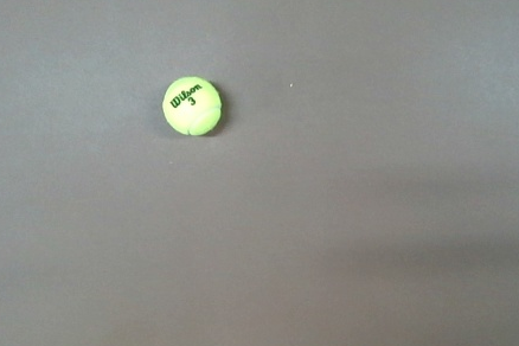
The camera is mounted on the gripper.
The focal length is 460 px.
Q1. Let's figure out how wide the tennis ball seen at column 191, row 100 is. Reply in plain English.
A1. roughly 6.7 cm

Q2. I want to know how far the tennis ball seen at column 191, row 100 is from the camera. Reply in plain English.
A2. 52.4 cm or so.

